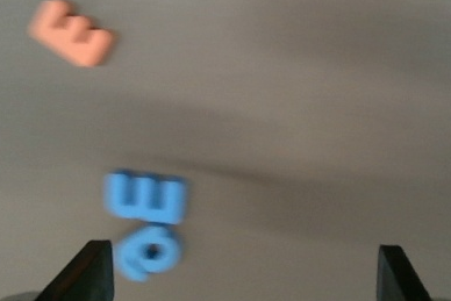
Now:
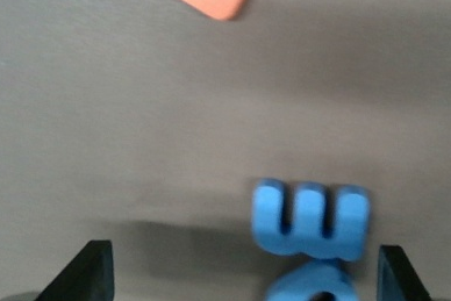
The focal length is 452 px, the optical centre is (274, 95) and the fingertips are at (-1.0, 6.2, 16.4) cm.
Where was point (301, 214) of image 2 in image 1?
[138, 193]
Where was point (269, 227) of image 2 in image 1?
[115, 200]
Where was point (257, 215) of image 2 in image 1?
[107, 193]
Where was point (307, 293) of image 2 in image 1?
[144, 244]
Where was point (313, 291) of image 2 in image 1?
[147, 243]
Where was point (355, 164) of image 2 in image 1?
[180, 161]
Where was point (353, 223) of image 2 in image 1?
[175, 200]
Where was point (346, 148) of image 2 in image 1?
[172, 151]
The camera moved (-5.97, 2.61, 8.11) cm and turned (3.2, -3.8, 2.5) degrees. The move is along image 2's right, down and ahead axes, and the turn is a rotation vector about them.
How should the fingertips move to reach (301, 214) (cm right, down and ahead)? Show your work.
In image 1: (138, 193)
Lens distortion: small
With the camera's turn undone = (138, 193) rotated by (-3.2, 3.8, -2.5) degrees = (173, 223)
Shift in x = 173 - 301 = -128 px
Pixels from centre = 173 - 274 = -101 px
Depth = (focal length × move right - pixels from centre × move ahead) / shift = (452 × (-5.97) - (-101) × 8.11) / (-128) = (-2698.44 - (-819.11)) / (-128) = -1879.33 / (-128) = 14.7 cm
Right of the camera = (x - centre x) × depth / focal length = (301 - 274) × 14.7 / 452 = 0.9 cm
Down from the camera = (y - centre y) × depth / focal length = (214 - 95) × 14.7 / 452 = 3.9 cm
From the fingertips = (right, down, depth) - fingertips = (0.9, 3.9, 14.7) - (-1.0, 6.2, 16.4) = (1.9, -2.3, -1.7) cm
If I closed now, would that point be between the fingertips? no
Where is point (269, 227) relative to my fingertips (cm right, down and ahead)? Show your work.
In image 1: (115, 200)
Lens distortion: small
With the camera's turn undone = (115, 200) rotated by (-3.2, 3.8, -2.5) degrees = (151, 231)
Shift in x = 151 - 269 = -118 px
Pixels from centre = 151 - 274 = -123 px
Depth = (focal length × move right - pixels from centre × move ahead) / shift = (452 × (-5.97) - (-123) × 8.11) / (-118) = (-2698.44 - (-997.53)) / (-118) = -1700.91 / (-118) = 14.4 cm
Right of the camera = (x - centre x) × depth / focal length = (269 - 274) × 14.4 / 452 = -0.2 cm
Down from the camera = (y - centre y) × depth / focal length = (227 - 95) × 14.4 / 452 = 4.2 cm
From the fingertips = (right, down, depth) - fingertips = (-0.2, 4.2, 14.4) - (-1.0, 6.2, 16.4) = (0.8, -2.0, -2.0) cm
If I closed now, would that point be between the fingertips? no
